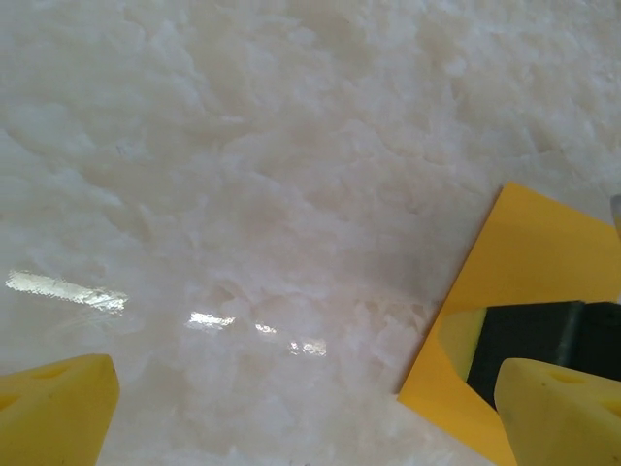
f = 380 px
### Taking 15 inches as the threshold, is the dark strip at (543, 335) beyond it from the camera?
no

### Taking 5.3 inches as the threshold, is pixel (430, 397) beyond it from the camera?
yes

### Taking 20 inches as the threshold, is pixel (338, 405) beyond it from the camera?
no

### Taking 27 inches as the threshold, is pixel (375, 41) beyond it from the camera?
no

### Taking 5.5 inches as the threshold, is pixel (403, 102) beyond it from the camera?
yes

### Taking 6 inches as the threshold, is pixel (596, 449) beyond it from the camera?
no

